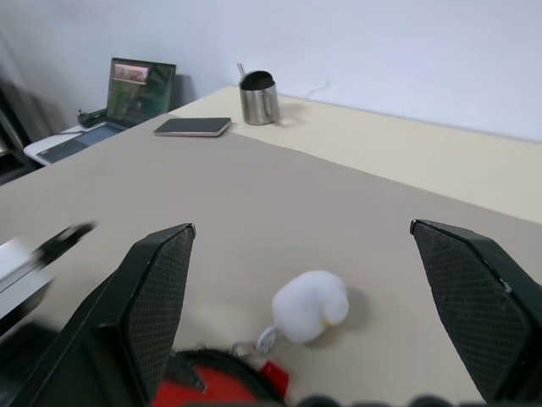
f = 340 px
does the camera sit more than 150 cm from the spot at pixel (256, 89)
No
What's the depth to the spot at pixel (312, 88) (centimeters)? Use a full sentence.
The distance between the lens and the spot at pixel (312, 88) is 72 cm.
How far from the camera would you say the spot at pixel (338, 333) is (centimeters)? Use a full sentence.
The depth of the spot at pixel (338, 333) is 27 cm.
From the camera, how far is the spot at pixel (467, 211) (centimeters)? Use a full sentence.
The camera sees the spot at pixel (467, 211) at a depth of 38 cm.
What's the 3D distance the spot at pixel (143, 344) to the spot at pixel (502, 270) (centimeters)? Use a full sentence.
From the spot at pixel (143, 344) to the spot at pixel (502, 270) it is 7 cm.
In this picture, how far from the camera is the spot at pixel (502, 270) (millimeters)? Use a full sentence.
The spot at pixel (502, 270) is at a depth of 68 mm.
